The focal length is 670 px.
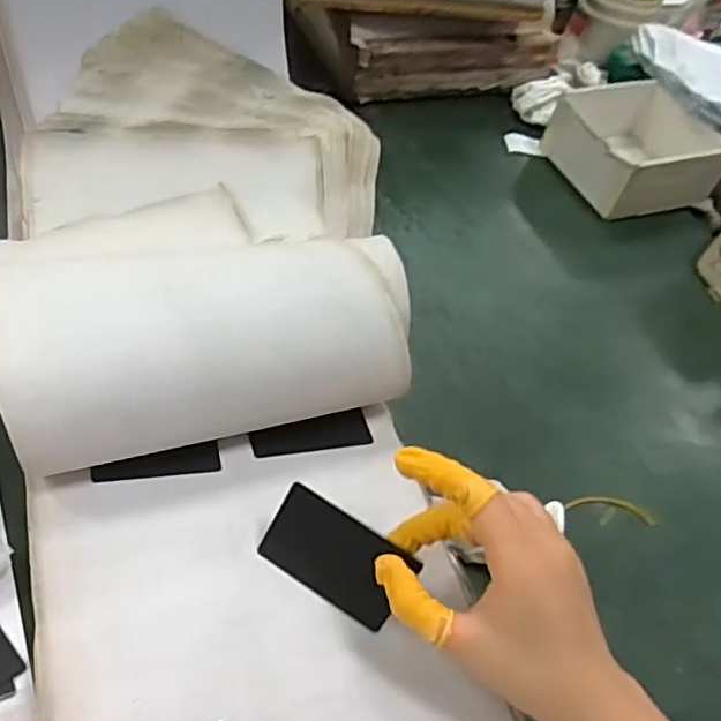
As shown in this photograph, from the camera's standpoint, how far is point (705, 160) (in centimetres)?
78.7

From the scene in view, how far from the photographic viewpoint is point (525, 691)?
325 millimetres

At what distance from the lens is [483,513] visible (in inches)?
13.16

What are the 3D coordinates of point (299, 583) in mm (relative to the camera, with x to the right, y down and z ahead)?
(-38, 133, 380)

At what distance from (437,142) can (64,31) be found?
1.328 feet

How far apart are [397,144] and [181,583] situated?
588 millimetres

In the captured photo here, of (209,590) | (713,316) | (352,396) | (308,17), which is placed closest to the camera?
(209,590)

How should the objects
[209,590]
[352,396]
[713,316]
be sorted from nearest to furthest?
[209,590] < [352,396] < [713,316]

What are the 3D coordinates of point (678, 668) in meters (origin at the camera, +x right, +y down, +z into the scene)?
(0.198, 0.205, 0.462)

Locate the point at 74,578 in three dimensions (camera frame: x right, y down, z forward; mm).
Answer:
(-164, 125, 345)

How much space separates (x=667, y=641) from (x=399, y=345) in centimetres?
26.3

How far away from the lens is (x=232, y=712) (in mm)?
318

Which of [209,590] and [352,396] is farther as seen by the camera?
[352,396]

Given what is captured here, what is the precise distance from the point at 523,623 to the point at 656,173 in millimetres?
563

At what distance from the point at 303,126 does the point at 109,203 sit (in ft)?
0.666

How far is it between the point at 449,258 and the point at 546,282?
0.296 feet

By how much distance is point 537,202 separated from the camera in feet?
2.576

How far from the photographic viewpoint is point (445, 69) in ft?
2.848

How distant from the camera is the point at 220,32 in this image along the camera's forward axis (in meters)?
0.677

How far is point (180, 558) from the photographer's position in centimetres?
37.3

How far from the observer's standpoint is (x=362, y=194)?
705mm
